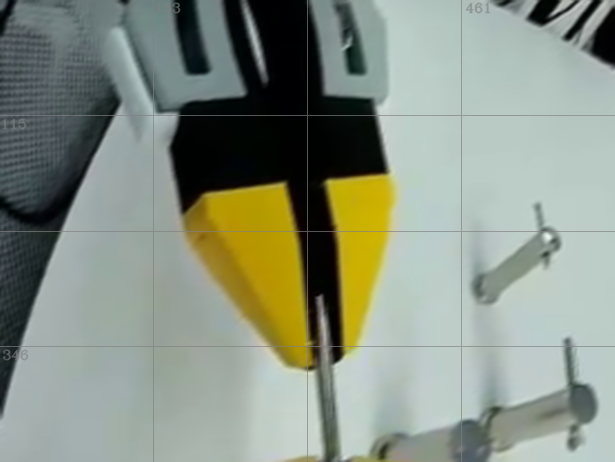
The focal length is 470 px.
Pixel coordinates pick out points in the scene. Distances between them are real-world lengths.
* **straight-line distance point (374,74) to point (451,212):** 0.172 m
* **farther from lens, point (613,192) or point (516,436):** point (613,192)
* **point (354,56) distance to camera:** 0.128 m
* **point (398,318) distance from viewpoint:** 0.233 m
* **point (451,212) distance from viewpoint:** 0.281 m
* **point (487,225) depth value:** 0.284 m
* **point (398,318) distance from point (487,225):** 0.098 m
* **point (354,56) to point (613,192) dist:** 0.345 m
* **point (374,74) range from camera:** 0.127 m
